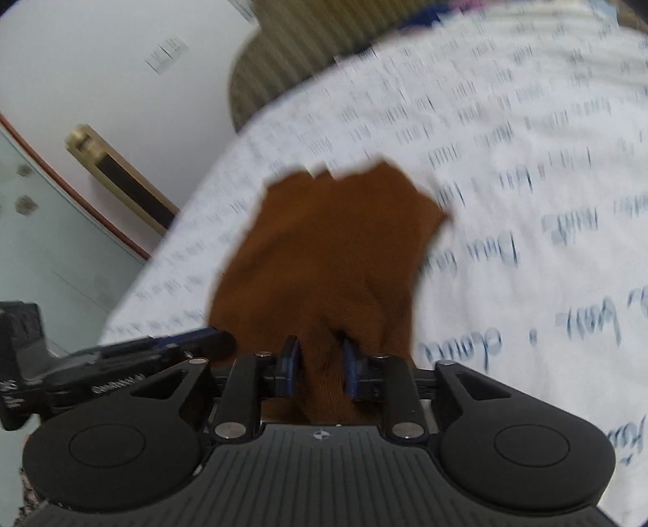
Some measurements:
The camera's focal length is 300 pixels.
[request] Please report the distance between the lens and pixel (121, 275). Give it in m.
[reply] 1.095
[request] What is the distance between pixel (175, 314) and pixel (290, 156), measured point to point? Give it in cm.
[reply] 31.3
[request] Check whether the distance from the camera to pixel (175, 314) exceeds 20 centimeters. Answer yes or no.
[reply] yes
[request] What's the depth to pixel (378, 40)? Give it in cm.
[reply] 104.0
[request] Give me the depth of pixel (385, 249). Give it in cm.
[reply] 19.9
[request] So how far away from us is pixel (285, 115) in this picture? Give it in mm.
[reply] 656
